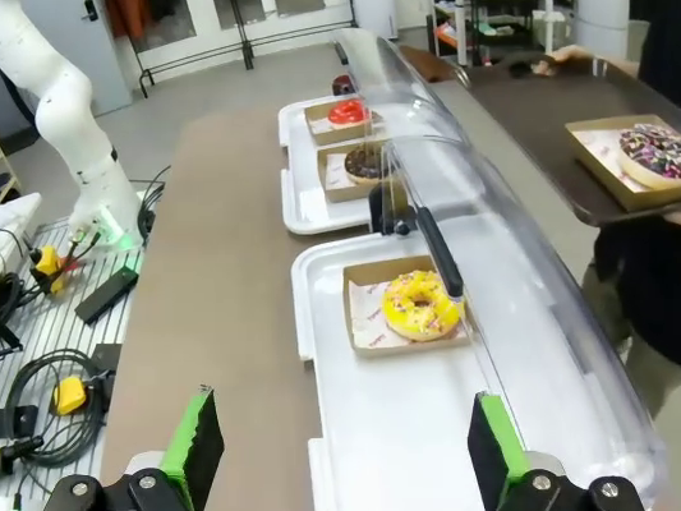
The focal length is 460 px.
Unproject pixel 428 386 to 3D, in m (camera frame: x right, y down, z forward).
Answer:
(0.094, 0.138, 0.472)

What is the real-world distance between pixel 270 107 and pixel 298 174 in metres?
0.343

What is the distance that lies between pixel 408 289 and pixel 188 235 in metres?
0.395

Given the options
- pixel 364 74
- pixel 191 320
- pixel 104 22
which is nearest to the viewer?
pixel 191 320

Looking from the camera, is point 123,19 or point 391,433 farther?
point 123,19

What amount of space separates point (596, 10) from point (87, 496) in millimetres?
3365

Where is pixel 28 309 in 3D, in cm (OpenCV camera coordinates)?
(-70.7, 11.8, 88.3)

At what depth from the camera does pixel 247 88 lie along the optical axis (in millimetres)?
3435

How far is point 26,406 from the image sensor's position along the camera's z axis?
0.670m

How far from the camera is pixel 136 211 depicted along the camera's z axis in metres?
1.005

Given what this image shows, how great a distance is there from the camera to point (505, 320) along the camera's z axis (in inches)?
20.38

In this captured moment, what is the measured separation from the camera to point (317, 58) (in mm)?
3725

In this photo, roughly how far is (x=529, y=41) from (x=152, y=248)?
2.985m

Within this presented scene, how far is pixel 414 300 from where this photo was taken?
53.4 cm

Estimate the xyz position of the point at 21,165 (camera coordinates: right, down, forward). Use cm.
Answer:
(-285.1, -84.3, 341.9)

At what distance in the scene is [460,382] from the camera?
1.538 feet

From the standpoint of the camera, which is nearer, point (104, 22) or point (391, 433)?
point (391, 433)

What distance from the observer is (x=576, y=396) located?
16.88 inches

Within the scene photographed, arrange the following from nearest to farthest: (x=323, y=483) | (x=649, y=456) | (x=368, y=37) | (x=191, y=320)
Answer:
(x=649, y=456) → (x=323, y=483) → (x=191, y=320) → (x=368, y=37)

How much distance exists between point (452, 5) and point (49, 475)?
10.957 feet

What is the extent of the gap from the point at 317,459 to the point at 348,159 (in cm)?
51.0

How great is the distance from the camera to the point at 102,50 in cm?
326.2

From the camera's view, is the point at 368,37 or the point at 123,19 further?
the point at 123,19
